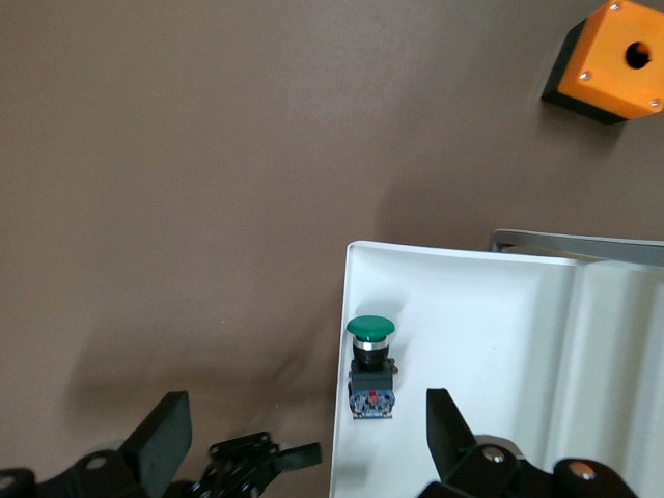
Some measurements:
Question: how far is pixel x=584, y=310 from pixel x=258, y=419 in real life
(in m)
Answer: Best guess: 0.341 meters.

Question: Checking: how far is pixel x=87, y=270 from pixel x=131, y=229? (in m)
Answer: Close to 0.066 meters.

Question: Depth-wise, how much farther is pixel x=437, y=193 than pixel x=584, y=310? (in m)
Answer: My estimate is 0.143 meters.

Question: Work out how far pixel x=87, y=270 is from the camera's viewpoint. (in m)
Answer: Maybe 0.422 meters.

